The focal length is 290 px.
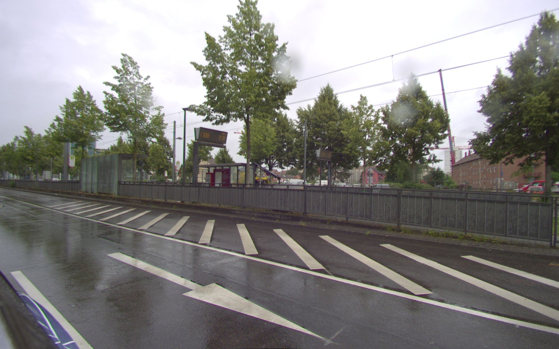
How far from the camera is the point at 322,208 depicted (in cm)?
871

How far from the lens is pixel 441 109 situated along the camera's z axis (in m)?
27.7

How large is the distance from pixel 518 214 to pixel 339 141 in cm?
2721

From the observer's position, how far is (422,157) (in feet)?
99.1

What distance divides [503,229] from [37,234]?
11416 millimetres

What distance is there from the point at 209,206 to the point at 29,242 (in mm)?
6166

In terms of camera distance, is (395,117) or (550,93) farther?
(395,117)

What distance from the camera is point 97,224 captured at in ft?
32.0

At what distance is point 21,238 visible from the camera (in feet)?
24.4

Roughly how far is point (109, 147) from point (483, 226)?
8032 cm

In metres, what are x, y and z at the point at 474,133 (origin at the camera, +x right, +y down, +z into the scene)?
(18.23, -3.55, 26.56)

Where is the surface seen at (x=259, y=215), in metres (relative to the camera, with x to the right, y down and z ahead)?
(-0.55, 1.42, 10.12)

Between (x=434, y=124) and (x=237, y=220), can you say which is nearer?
(x=237, y=220)

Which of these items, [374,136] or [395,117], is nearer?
[374,136]

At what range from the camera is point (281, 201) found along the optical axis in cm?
979

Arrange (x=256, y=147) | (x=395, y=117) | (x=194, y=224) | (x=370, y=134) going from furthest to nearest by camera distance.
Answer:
(x=395, y=117) > (x=256, y=147) > (x=370, y=134) > (x=194, y=224)

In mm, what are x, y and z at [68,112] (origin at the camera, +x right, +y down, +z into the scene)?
(-19869, -5698, 27929)

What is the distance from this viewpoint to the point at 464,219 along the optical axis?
639 centimetres

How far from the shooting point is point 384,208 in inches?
298

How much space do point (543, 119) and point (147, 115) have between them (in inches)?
1049

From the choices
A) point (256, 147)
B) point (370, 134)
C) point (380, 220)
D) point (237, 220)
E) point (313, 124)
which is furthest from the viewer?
point (313, 124)

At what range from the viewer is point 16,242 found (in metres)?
7.18

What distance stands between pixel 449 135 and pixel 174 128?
30921 millimetres
